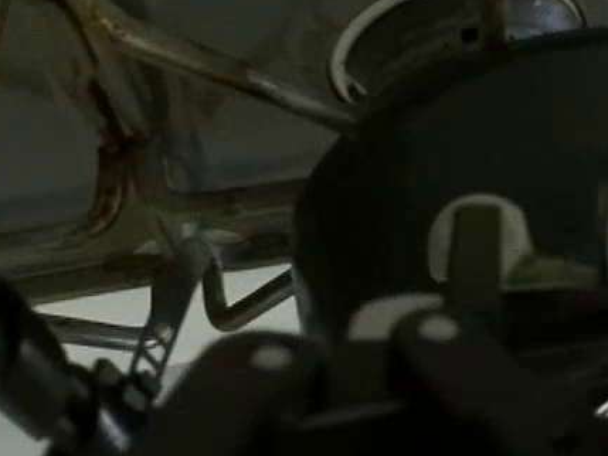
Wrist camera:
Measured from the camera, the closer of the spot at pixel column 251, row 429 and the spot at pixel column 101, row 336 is the spot at pixel column 251, row 429.
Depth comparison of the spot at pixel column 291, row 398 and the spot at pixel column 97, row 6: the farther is the spot at pixel column 97, row 6.
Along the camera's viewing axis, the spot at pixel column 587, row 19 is 33.8 centimeters out.
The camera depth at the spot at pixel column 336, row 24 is 32.6 centimeters.
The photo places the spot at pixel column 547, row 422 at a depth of 9.5 centimeters.
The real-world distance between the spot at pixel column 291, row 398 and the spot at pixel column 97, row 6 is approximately 16.7 centimeters.
